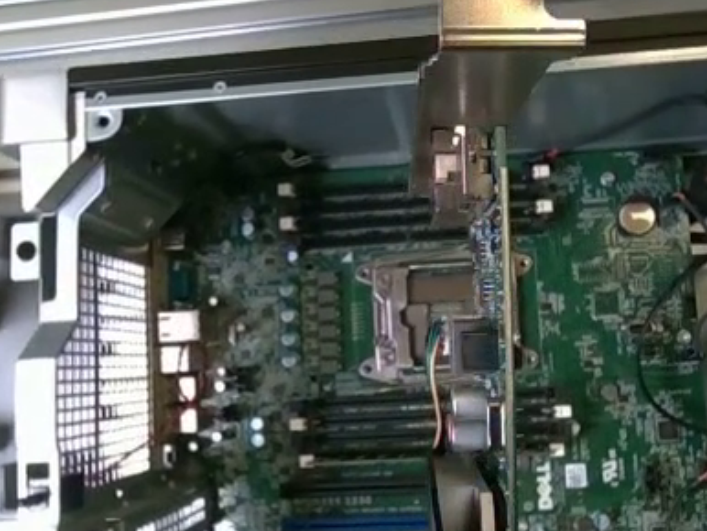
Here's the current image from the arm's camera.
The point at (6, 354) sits 470 mm from the camera.
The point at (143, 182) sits 354 mm from the camera.
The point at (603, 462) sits 391 mm from the camera.
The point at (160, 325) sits 413 mm from the camera.
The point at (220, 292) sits 441 mm from the camera.
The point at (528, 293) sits 410 mm from the camera.
